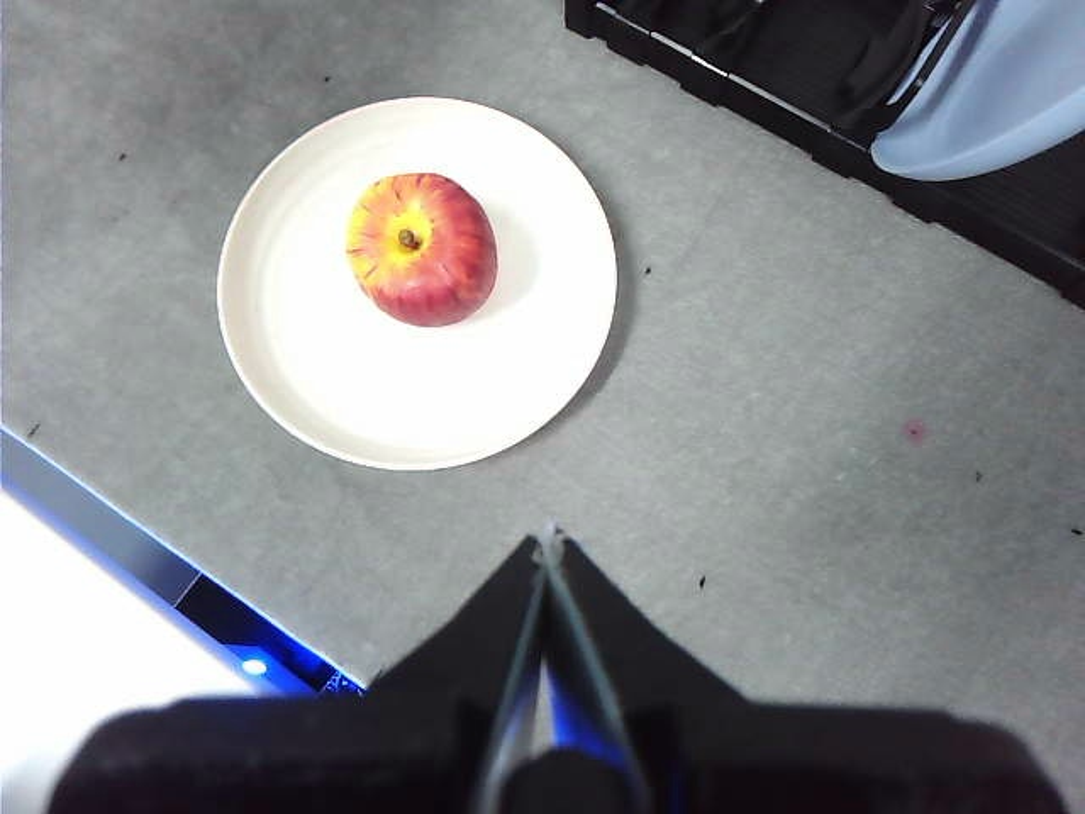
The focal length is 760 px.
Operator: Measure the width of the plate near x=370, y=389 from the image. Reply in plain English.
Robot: I'd put it at 20.1 cm.
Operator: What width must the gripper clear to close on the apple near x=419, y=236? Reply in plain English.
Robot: 6.9 cm or so.
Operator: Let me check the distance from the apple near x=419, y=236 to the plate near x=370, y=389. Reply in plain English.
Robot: Just about 8.5 cm.
